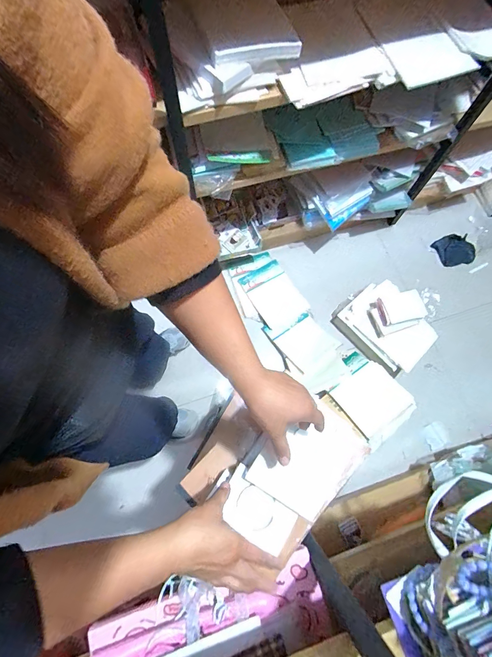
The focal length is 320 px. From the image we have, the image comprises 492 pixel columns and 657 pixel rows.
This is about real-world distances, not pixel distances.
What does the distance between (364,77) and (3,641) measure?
1399 millimetres

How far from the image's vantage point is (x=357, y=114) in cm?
94.4

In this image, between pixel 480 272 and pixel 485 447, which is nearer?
pixel 485 447

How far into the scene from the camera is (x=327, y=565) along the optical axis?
634 millimetres

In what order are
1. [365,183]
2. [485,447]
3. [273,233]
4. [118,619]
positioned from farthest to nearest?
[273,233] → [365,183] → [485,447] → [118,619]

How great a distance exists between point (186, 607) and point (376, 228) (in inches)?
55.34

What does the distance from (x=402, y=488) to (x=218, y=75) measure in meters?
1.172

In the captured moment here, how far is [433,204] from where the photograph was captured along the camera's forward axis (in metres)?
1.471

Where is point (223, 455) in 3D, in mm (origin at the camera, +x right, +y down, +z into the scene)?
(-39, 221, 559)

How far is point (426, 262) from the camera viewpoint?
1.329 m

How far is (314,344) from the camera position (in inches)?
46.68

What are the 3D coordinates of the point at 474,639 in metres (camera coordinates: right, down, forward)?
(0.248, 0.337, 0.350)

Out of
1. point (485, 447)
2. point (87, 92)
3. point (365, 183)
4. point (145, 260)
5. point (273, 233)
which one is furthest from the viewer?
point (273, 233)

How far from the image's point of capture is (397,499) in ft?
3.174

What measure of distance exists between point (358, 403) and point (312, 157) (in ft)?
2.471

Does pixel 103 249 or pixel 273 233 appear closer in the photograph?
pixel 103 249

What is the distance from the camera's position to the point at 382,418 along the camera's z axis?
1.006 meters

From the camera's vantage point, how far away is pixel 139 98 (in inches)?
8.81

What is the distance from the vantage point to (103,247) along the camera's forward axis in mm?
281

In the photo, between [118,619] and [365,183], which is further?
[365,183]

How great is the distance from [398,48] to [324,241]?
2.166ft

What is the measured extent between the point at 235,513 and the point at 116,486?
754 millimetres

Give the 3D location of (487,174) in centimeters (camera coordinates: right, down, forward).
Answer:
(92.1, -58.7, 123.2)
